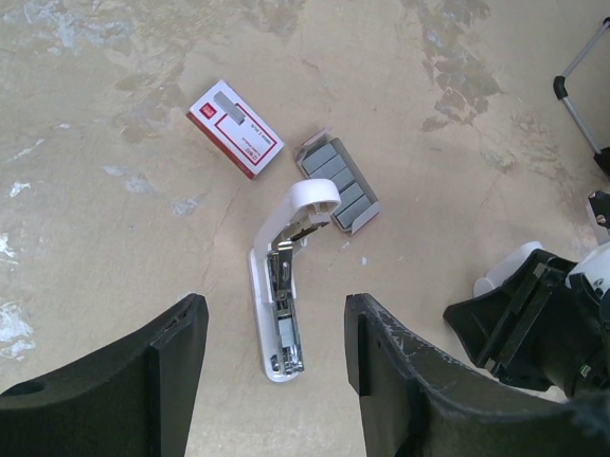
(1) What's the z-distance of point (x=167, y=59) from the camera in cm? A rough figure will do. Number only.
Solution: 34
(2) What's the z-distance of point (x=339, y=364) from the camera in cm? A rough figure will do. Number only.
Solution: 37
(3) What's the z-distance of point (x=180, y=332) from the camera in cm? A rough figure will do. Number only.
Solution: 11
(4) What's the z-distance of point (x=27, y=201) from the camera in cm? A rough figure will do. Number only.
Solution: 29
(5) What's the z-distance of point (x=393, y=106) from the camera in cm? A rough figure will do. Number only.
Solution: 42
(6) What's the z-distance of point (x=401, y=65) from the camera in cm? A rough figure will do. Number only.
Solution: 43
(7) Could you estimate how far point (x=593, y=365) is from the camera in cm? A rough figure will do. Number only.
Solution: 27
